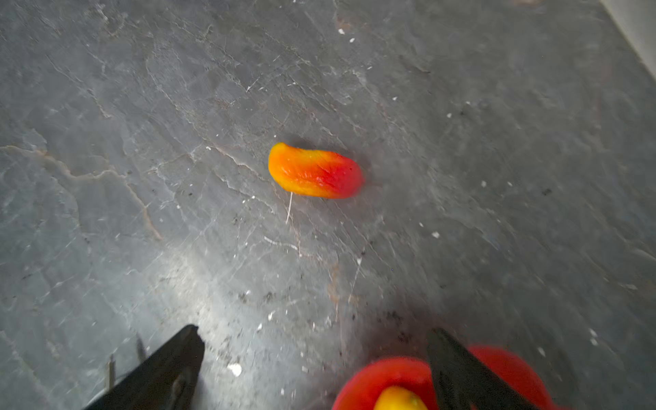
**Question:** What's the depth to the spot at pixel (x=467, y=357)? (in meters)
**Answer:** 0.073 m.

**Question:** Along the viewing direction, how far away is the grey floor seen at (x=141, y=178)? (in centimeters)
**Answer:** The grey floor seen at (x=141, y=178) sits about 21.8 cm away.

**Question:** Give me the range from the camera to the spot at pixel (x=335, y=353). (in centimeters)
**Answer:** Maybe 20.7 cm.

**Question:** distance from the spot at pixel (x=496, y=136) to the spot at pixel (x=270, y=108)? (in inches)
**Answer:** Around 9.1 in, point to point.

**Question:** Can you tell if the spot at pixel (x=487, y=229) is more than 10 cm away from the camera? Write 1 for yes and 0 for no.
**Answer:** 1

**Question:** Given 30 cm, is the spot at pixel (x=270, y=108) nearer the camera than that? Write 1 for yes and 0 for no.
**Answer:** 1

